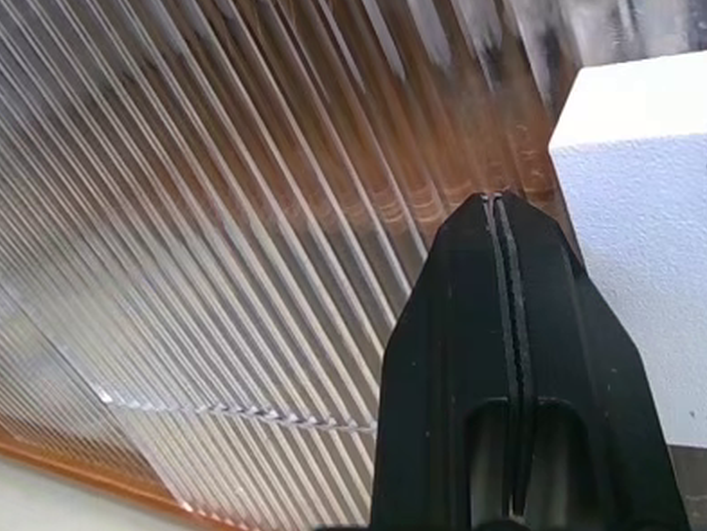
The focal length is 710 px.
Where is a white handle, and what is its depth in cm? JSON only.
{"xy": [670, 231], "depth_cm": 9.2}
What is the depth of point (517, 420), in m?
0.068
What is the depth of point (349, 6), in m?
0.143
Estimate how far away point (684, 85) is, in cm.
9.6
